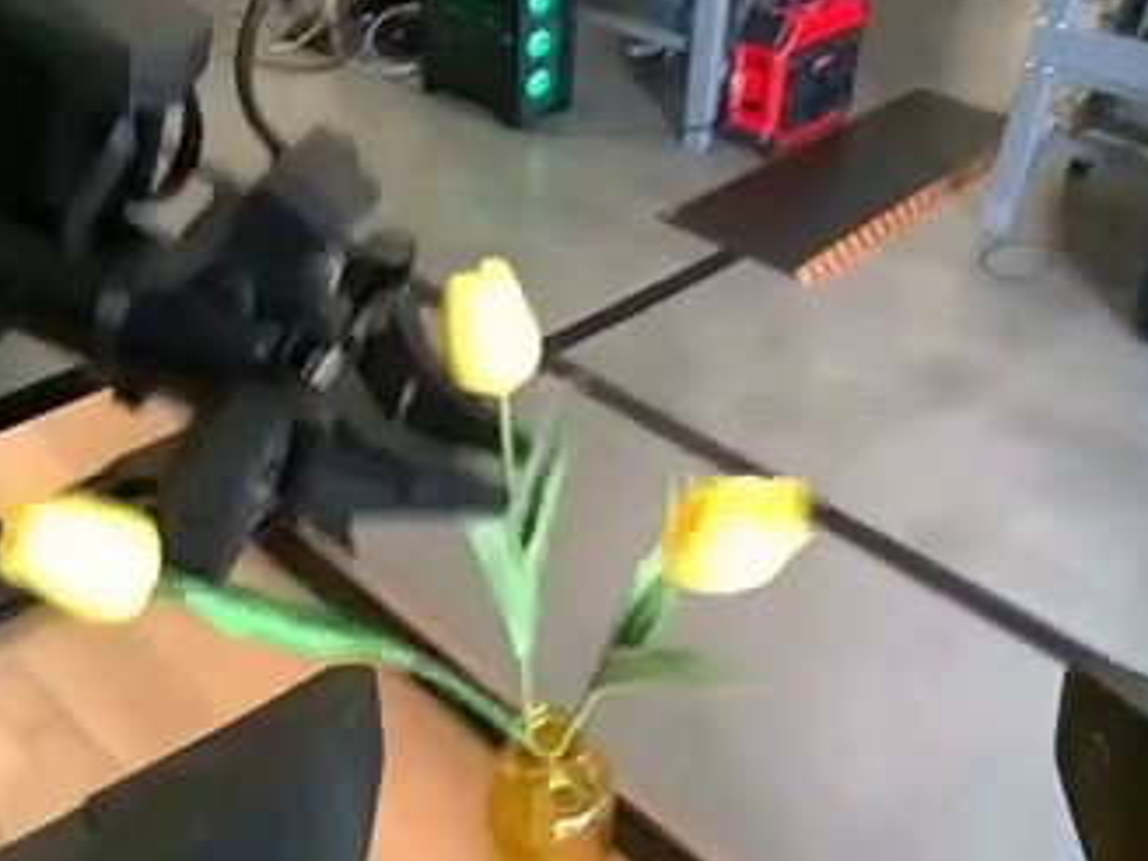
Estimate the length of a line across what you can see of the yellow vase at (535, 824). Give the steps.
Physical span ≈ 6.0 cm
Edge pixels: (488, 824), (610, 824)
Span in pixels = 610 - 488 = 122 px
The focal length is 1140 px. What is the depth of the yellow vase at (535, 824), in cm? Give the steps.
Depth = focal length × physical span / span in pixels = 1140 × 6.0 / 122 = 56.1 cm
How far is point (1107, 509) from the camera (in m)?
2.265
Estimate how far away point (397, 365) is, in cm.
40.4
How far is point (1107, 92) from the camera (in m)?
2.981
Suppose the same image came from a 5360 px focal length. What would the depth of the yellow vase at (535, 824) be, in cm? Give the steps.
Depth = focal length × physical span / span in pixels = 5360 × 6.0 / 122 = 263.6 cm
